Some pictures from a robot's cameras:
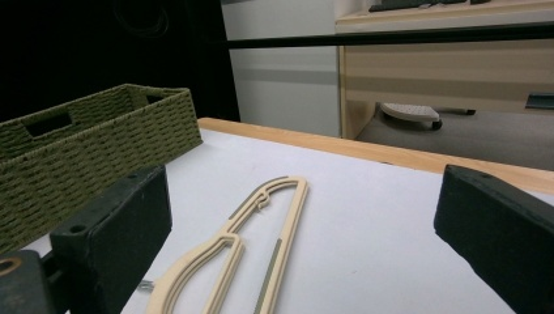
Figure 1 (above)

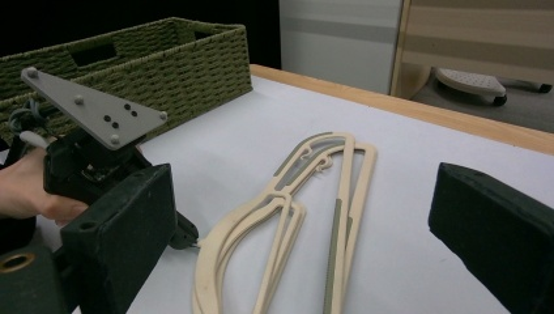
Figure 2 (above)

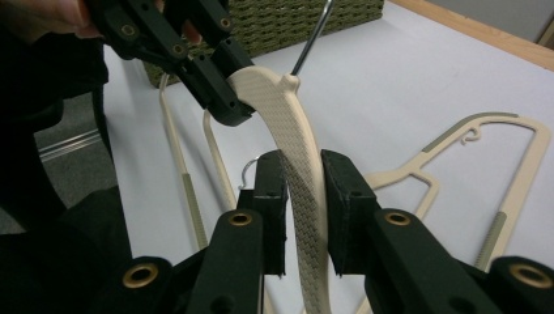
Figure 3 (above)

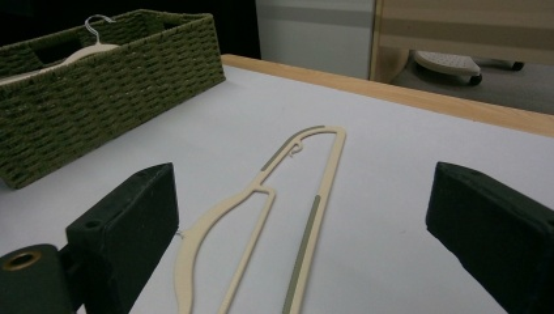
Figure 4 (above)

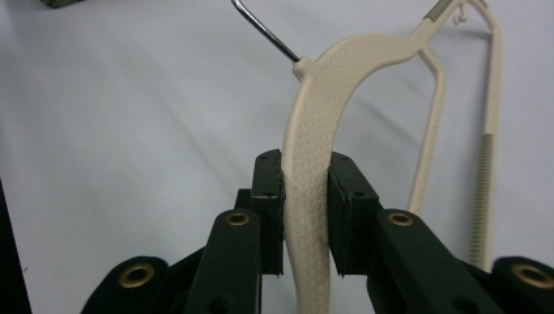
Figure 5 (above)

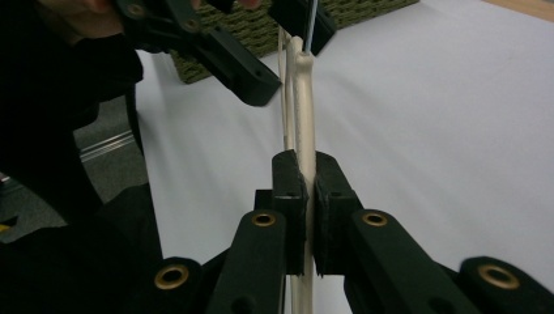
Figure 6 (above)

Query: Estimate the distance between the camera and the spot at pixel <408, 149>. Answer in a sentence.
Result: In camera coordinates, the spot at pixel <408, 149> has a depth of 24.6 centimeters.
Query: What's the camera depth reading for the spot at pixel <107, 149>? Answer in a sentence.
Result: The distance between the camera and the spot at pixel <107, 149> comes out to 141.5 centimeters.
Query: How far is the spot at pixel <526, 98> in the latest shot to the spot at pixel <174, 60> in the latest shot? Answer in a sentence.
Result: The estimated distance from the spot at pixel <174, 60> in the latest shot to the spot at pixel <526, 98> in the latest shot is 37.6 centimeters.
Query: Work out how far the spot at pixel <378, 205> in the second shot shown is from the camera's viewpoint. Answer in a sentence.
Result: The distance from the camera to the spot at pixel <378, 205> in the second shot shown is 29.7 centimeters.
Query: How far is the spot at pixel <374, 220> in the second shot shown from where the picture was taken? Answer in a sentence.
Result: The spot at pixel <374, 220> in the second shot shown has a depth from the camera of 28.2 centimeters.
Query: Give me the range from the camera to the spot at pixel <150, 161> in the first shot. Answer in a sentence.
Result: In camera coordinates, the spot at pixel <150, 161> in the first shot has a depth of 53.4 centimeters.
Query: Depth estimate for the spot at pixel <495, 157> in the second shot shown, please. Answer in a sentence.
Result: The range from the camera to the spot at pixel <495, 157> in the second shot shown is 33.9 centimeters.
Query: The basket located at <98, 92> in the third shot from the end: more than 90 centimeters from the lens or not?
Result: no
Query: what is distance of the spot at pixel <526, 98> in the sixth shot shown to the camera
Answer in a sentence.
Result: The z-distance from the camera to the spot at pixel <526, 98> in the sixth shot shown is 26.5 centimeters.
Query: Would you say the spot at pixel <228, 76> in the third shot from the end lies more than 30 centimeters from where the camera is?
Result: yes
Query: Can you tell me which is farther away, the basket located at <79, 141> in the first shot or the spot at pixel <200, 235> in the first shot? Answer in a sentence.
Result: Of the basket located at <79, 141> in the first shot and the spot at pixel <200, 235> in the first shot, the more remote from the camera is the basket located at <79, 141> in the first shot.
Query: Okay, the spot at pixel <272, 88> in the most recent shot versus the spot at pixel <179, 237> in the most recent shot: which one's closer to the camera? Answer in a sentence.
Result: In the depth comparison of the spot at pixel <272, 88> in the most recent shot and the spot at pixel <179, 237> in the most recent shot, the closer one is the spot at pixel <272, 88> in the most recent shot.
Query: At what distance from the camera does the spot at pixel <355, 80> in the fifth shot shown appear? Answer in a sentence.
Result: The depth of the spot at pixel <355, 80> in the fifth shot shown is 9.2 centimeters.
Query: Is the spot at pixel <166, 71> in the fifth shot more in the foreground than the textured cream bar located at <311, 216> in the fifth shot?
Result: no
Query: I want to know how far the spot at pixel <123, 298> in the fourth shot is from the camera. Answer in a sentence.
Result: The spot at pixel <123, 298> in the fourth shot is at a depth of 6.5 centimeters.
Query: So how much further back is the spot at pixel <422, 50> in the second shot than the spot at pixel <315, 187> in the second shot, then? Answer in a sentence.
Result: Depth-wise, the spot at pixel <422, 50> in the second shot exceeds the spot at pixel <315, 187> in the second shot by 100.3 centimeters.
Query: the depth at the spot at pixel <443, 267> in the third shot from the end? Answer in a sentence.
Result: The depth of the spot at pixel <443, 267> in the third shot from the end is 22.4 centimeters.
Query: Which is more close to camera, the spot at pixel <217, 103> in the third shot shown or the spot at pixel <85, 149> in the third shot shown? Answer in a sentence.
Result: Of the spot at pixel <217, 103> in the third shot shown and the spot at pixel <85, 149> in the third shot shown, the one in front from the camera's view is the spot at pixel <217, 103> in the third shot shown.
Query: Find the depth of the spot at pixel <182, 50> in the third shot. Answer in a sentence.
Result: The spot at pixel <182, 50> in the third shot appears at a camera distance of 13.9 centimeters.
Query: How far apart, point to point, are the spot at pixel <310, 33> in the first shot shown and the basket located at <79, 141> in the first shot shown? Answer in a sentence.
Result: distance from the spot at pixel <310, 33> in the first shot shown to the basket located at <79, 141> in the first shot shown is roughly 122.2 centimeters
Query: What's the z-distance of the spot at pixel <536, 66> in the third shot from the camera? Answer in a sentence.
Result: The spot at pixel <536, 66> in the third shot appears at a camera distance of 34.8 centimeters.
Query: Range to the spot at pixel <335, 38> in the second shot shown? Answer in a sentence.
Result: The range from the camera to the spot at pixel <335, 38> in the second shot shown is 152.8 centimeters.
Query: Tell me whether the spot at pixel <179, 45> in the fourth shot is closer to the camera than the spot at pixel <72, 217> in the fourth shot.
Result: no
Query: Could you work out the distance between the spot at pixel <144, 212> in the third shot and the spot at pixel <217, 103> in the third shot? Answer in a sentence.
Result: A string stretched from the spot at pixel <144, 212> in the third shot to the spot at pixel <217, 103> in the third shot would measure 14.8 centimeters.
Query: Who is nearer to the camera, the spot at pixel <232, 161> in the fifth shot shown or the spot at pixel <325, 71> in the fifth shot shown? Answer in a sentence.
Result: Out of the spot at pixel <232, 161> in the fifth shot shown and the spot at pixel <325, 71> in the fifth shot shown, closest to the camera is the spot at pixel <325, 71> in the fifth shot shown.
